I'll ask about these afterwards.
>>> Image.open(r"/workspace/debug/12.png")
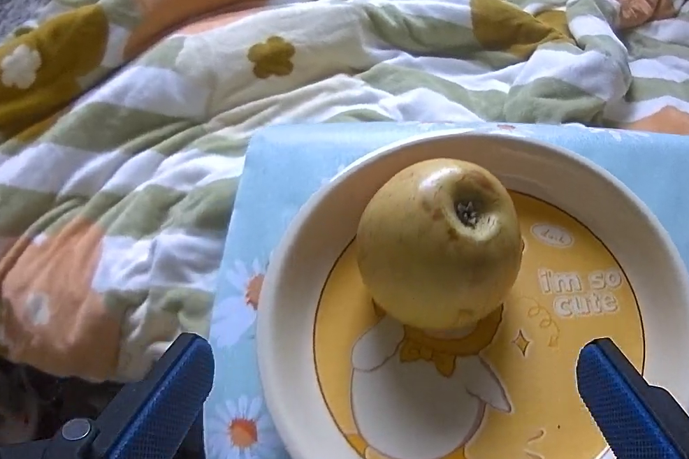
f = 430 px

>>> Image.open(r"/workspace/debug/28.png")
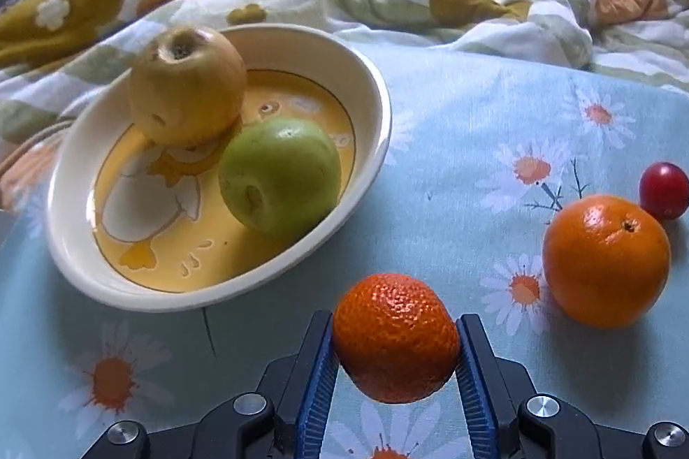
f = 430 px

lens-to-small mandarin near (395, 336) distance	100 mm
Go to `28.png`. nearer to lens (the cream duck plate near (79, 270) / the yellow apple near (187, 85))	the cream duck plate
